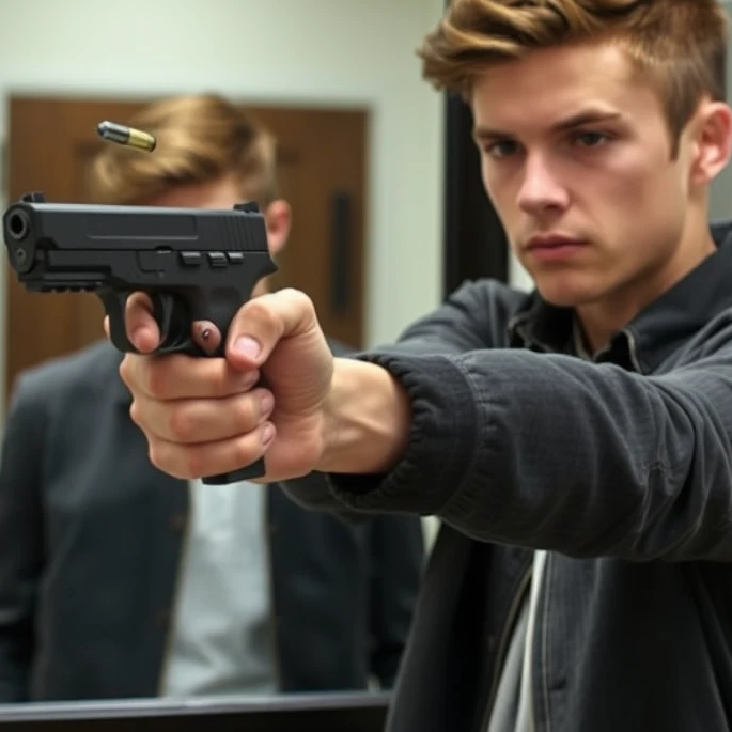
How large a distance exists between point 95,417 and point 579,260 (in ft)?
1.95

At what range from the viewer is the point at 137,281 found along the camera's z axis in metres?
0.63

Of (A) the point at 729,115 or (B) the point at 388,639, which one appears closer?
(A) the point at 729,115

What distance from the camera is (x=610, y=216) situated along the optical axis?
1.02m

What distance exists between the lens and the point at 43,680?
1356mm

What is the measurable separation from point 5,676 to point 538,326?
648mm

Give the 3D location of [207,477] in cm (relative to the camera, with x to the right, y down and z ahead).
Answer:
(-8, 5, 66)

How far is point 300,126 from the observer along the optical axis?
1.53 meters

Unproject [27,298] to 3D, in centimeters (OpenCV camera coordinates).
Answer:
(-36, -7, 148)

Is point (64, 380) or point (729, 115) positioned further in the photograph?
point (64, 380)

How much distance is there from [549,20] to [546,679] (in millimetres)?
471

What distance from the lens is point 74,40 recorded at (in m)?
1.49

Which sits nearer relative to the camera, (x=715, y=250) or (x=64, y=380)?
(x=715, y=250)

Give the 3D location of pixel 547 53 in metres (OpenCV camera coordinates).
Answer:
(0.13, -0.23, 1.02)

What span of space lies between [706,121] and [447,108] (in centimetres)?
38

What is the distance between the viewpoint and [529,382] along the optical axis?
2.37 ft

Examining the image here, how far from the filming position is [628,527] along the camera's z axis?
74 centimetres

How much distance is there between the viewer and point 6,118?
145cm

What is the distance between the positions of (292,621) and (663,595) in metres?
0.57

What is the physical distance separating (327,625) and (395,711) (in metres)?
0.36

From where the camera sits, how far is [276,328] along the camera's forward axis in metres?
0.64

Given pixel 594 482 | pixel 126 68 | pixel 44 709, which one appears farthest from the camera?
pixel 126 68

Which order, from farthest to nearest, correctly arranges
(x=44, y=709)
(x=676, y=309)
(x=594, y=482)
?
(x=44, y=709) > (x=676, y=309) > (x=594, y=482)
